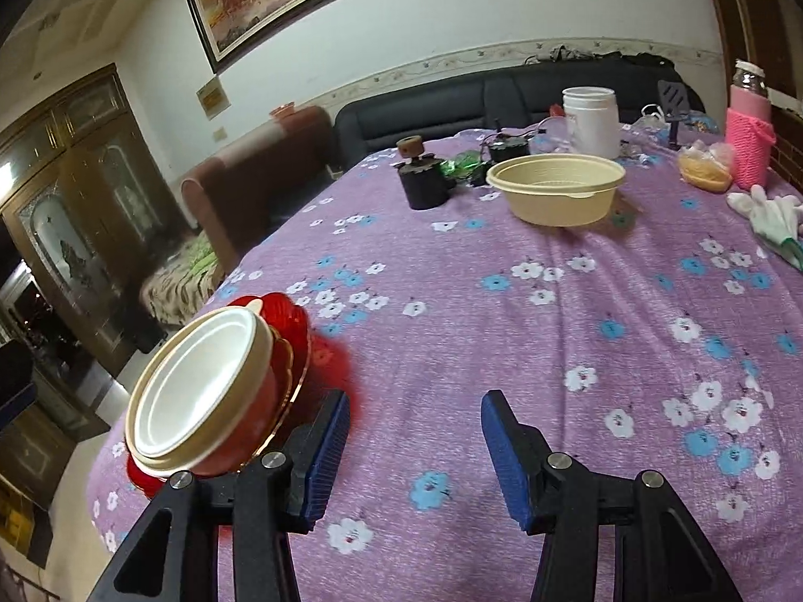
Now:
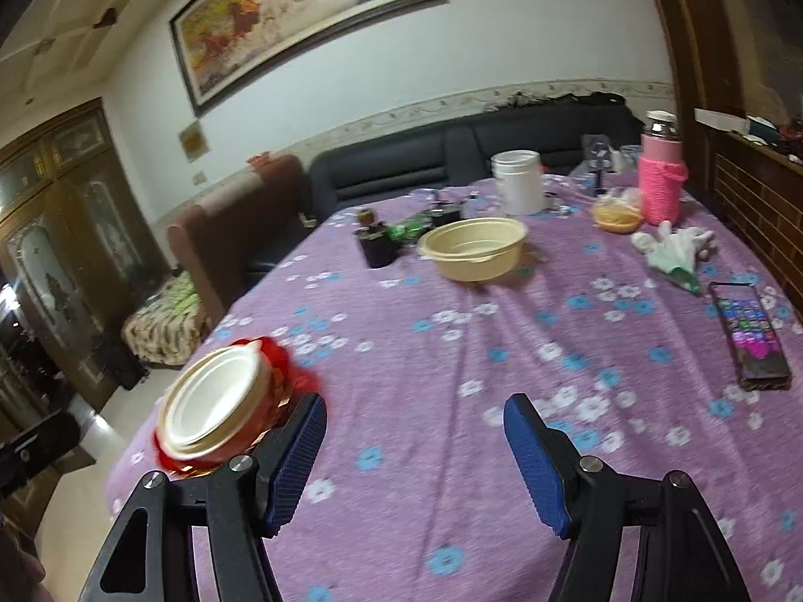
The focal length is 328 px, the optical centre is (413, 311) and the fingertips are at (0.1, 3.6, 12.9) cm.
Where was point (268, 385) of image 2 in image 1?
[270, 364]
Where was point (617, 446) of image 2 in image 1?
[775, 470]
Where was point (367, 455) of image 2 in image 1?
[428, 483]
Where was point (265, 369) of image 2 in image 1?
[267, 340]
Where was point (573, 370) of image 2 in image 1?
[718, 359]
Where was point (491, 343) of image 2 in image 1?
[598, 312]
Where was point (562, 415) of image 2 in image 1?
[703, 423]
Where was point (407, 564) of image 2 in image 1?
out of view
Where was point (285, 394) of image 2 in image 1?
[294, 378]
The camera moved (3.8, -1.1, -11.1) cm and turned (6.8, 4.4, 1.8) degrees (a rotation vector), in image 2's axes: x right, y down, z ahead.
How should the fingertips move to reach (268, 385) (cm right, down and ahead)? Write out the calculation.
Same point in image 1: (270, 364)
Lens distortion: too large to triangulate
Estimated depth ≈ 28.0 cm
Right of the camera ≈ -13.5 cm
Down from the camera ≈ 6.9 cm
From the fingertips = (right, down, depth) - fingertips = (-13.5, 6.9, 28.0) - (0.1, 3.6, 12.9) = (-13.6, 3.3, 15.1) cm
Between the fingers? no
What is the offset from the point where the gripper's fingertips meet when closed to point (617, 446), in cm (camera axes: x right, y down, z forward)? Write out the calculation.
Same point in image 1: (775, 470)
Lens distortion: too large to triangulate
Estimated depth ≈ 19.8 cm
Right of the camera ≈ 15.4 cm
Down from the camera ≈ 10.2 cm
From the fingertips = (right, down, depth) - fingertips = (15.4, 10.2, 19.8) - (0.1, 3.6, 12.9) = (15.3, 6.6, 6.9) cm
Between the fingers? no
